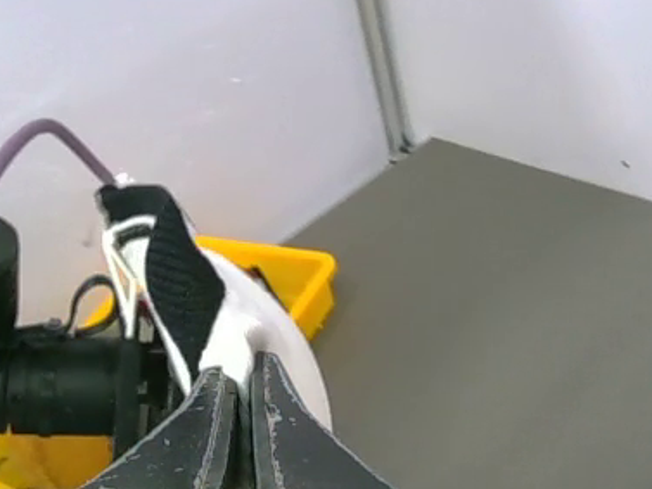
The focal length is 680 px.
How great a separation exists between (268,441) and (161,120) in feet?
2.44

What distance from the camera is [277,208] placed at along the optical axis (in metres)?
0.95

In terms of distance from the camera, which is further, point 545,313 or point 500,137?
point 500,137

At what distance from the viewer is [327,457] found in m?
0.09

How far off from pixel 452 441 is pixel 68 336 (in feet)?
1.18

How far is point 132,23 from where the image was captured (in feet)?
2.40

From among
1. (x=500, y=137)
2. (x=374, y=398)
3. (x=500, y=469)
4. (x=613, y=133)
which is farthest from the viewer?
(x=500, y=137)

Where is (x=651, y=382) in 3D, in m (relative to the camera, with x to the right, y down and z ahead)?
(0.273, 0.117, 0.590)

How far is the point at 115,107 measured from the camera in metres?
0.75

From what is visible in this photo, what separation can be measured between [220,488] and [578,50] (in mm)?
757

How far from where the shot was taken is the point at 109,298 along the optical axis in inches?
32.00

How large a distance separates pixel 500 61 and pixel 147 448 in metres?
0.81

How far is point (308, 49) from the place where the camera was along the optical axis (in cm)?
88.8

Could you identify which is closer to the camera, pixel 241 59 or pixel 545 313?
pixel 545 313

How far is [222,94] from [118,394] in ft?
1.83

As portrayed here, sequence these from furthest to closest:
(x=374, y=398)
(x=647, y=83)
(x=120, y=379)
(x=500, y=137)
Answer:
1. (x=500, y=137)
2. (x=647, y=83)
3. (x=374, y=398)
4. (x=120, y=379)

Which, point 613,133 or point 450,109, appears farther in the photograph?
point 450,109

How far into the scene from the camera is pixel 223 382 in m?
0.12

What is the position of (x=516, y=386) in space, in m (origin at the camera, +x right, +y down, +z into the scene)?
(0.169, 0.128, 0.619)

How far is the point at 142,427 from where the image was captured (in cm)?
33.8

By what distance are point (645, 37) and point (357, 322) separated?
39.4 cm

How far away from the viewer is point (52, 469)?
0.54 meters

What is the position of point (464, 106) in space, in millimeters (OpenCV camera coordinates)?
(179, -181, 919)
